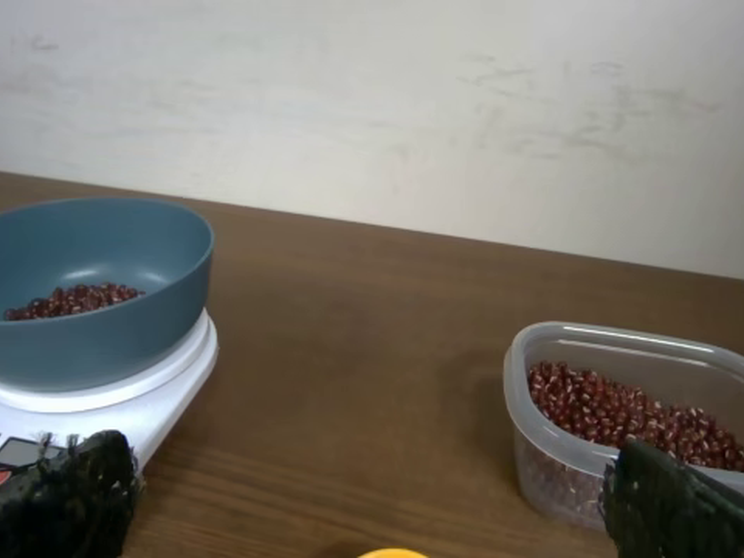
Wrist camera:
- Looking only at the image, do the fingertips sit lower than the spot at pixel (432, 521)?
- No.
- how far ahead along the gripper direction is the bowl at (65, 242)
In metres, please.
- Around 0.277 m.
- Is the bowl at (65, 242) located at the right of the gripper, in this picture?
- No.
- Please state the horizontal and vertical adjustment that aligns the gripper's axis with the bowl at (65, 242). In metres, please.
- 0.234 m left; 0.060 m down.
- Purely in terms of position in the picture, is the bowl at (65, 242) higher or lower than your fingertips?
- Higher.
